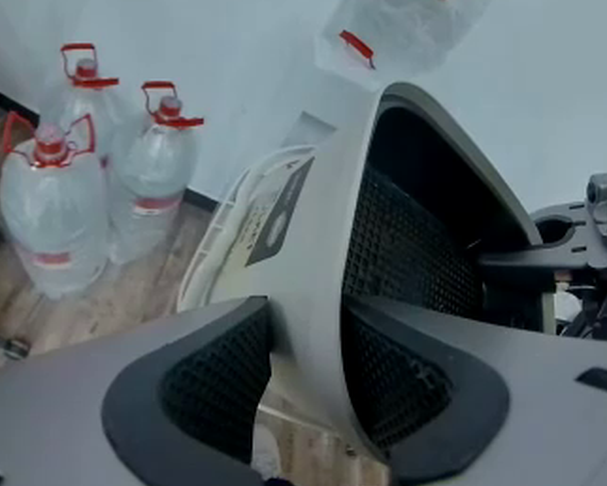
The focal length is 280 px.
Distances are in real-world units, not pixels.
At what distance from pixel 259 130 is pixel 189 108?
0.24 metres

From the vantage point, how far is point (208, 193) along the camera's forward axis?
3.564 feet

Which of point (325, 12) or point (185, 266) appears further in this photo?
point (185, 266)

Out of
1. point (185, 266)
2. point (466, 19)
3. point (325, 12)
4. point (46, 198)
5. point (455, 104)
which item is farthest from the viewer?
point (185, 266)

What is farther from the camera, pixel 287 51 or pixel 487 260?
pixel 287 51

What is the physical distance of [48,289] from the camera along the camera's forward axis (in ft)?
2.21

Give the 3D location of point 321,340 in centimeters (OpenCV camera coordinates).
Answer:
(0.6, 3.3, 10.0)

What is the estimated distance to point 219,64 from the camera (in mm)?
679

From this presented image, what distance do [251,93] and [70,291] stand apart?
0.80 m

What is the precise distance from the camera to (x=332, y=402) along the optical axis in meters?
0.10

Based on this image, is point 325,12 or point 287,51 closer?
point 325,12

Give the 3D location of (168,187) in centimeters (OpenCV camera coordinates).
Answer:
(-40.4, -15.0, 79.4)

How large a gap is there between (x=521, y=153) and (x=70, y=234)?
1455mm

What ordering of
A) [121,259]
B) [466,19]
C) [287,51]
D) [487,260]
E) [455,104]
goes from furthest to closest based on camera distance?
[121,259] > [455,104] > [287,51] > [466,19] > [487,260]

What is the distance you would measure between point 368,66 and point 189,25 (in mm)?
514

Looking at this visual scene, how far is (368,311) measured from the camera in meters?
0.10

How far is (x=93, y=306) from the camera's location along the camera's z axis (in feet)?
2.53

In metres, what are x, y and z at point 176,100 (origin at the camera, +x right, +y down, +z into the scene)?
(-0.348, -0.365, 0.653)

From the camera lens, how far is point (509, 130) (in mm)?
836

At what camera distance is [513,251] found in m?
0.21

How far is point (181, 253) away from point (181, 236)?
7.2 centimetres

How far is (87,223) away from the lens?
587 mm

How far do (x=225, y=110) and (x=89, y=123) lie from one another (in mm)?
425
